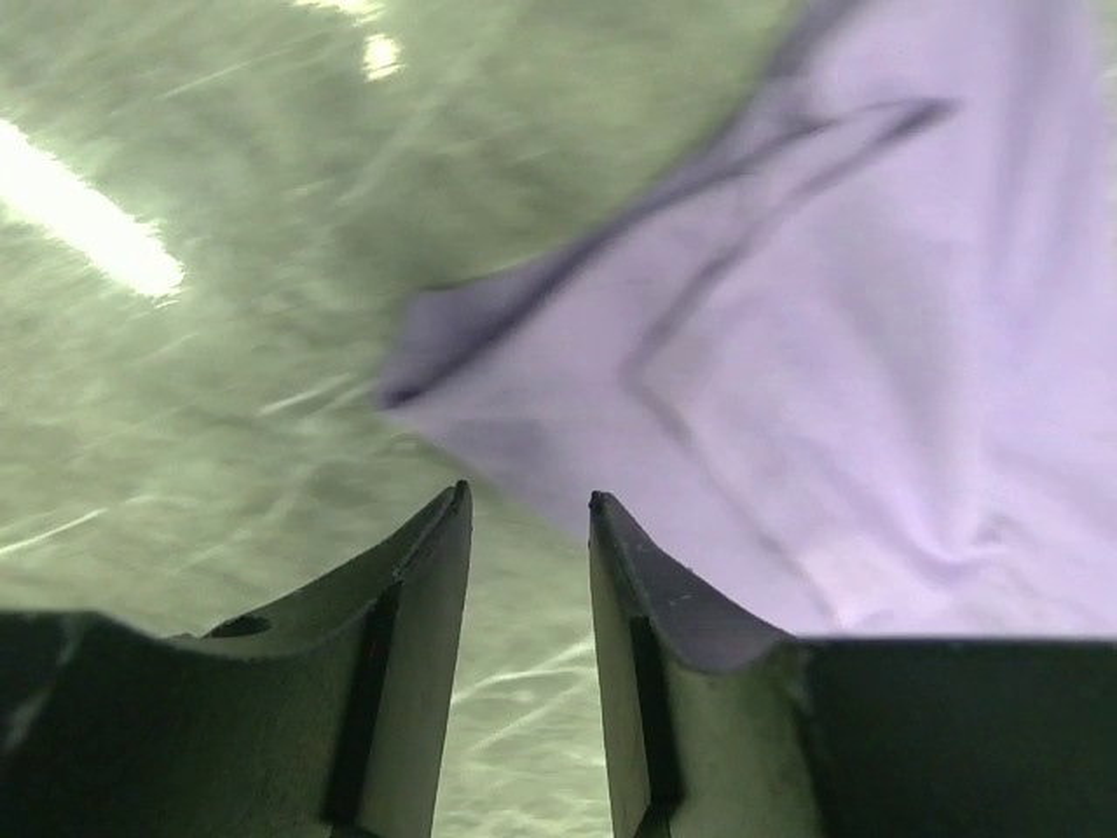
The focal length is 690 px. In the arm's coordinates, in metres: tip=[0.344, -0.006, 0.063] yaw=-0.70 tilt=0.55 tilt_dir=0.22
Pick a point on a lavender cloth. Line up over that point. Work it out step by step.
Lavender cloth: at (831, 358)
Going straight down, the gripper lands at: (469, 404)
Gap right in the picture ~ 0.126 m
Gap up in the picture ~ 0.001 m
Picture right, in the arm's axes = (cos(yaw), sin(yaw)) = (cos(-0.70), sin(-0.70)) = (0.765, -0.644)
Picture up, in the arm's axes = (-sin(yaw), cos(yaw)) = (0.644, 0.765)
Move = gap right * picture right + gap up * picture up = 0.126 * (0.765, -0.644) + 0.001 * (0.644, 0.765) = (0.097, -0.080) m
Goal = tip + move = (0.344, -0.006) + (0.097, -0.080) = (0.441, -0.086) m
Distance to move = sqrt(0.097**2 + (-0.080)**2) = 0.126 m
Lined up before moving (within 0.02 m)? 0.126 >= 0.02, so no
